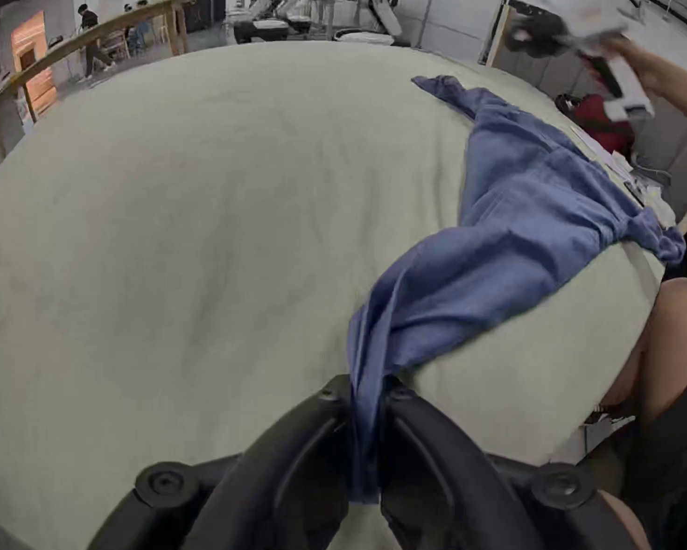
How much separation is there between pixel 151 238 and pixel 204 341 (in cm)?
9.4

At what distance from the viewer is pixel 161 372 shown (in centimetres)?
11.8

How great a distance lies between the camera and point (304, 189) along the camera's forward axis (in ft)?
0.652

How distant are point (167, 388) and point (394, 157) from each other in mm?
257

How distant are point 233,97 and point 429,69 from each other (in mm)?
549

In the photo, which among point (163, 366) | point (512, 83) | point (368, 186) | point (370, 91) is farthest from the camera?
point (512, 83)

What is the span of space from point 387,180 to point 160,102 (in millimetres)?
424

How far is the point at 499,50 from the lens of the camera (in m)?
0.815

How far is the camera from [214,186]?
0.638 feet

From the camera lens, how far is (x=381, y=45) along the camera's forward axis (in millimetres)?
746

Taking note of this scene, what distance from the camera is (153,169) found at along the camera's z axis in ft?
0.679

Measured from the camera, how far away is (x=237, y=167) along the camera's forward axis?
210mm

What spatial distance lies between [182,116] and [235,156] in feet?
0.560

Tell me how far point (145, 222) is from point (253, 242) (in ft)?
0.324

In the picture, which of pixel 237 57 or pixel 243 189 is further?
pixel 237 57

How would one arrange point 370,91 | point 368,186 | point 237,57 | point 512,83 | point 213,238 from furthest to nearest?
1. point 512,83
2. point 237,57
3. point 370,91
4. point 368,186
5. point 213,238

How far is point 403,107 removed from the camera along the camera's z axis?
0.324 meters

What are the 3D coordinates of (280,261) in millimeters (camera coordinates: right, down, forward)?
(-40, -8, 163)

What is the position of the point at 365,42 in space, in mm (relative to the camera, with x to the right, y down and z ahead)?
(150, -2027, 1715)

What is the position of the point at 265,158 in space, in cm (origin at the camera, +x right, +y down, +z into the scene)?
(-7.3, -10.5, 22.0)

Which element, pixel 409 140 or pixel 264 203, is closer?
pixel 264 203

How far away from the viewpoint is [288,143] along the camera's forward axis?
23.7 cm

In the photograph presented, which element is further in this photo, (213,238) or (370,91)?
(370,91)
